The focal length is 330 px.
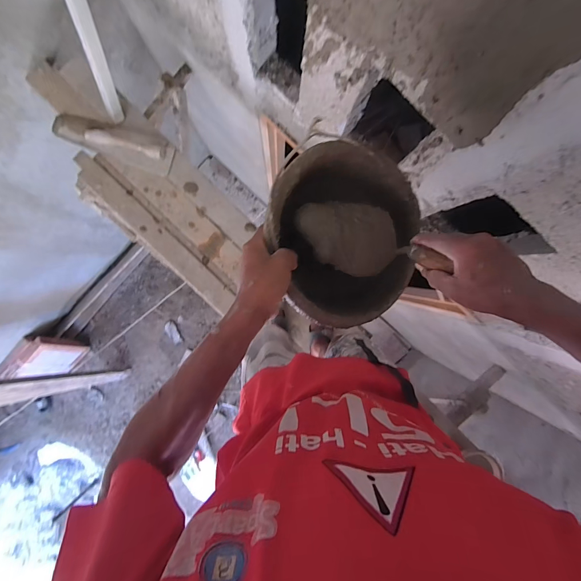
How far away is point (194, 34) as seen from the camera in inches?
45.76

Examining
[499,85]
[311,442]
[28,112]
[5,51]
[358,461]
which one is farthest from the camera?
[28,112]

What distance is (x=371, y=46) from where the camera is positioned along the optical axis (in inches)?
22.48

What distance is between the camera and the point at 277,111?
1.12 m

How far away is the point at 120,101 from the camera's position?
1.31 m

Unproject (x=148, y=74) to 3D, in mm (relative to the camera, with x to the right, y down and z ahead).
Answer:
(-796, -1210, 1839)

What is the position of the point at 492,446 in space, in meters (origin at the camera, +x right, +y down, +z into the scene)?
(1.212, 0.937, 1.973)

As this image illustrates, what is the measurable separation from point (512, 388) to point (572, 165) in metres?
1.58

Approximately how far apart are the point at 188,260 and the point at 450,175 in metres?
1.06

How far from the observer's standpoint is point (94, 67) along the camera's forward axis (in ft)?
3.70

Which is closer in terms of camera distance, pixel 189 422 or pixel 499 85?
pixel 189 422

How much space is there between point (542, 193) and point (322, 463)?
1.854 ft

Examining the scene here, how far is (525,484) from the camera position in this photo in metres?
1.62

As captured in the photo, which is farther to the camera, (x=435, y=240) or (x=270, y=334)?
(x=270, y=334)

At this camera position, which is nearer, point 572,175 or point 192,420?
point 192,420

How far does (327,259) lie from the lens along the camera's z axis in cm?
43.4

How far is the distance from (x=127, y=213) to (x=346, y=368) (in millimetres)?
1220

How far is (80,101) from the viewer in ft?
4.55

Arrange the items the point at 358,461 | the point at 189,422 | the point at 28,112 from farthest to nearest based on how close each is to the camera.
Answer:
the point at 28,112 → the point at 189,422 → the point at 358,461

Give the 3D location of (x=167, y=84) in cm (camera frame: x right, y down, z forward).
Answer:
(-53.5, -89.2, 142.4)

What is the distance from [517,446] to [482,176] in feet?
6.13

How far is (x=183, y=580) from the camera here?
198mm

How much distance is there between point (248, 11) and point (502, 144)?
66.1 centimetres
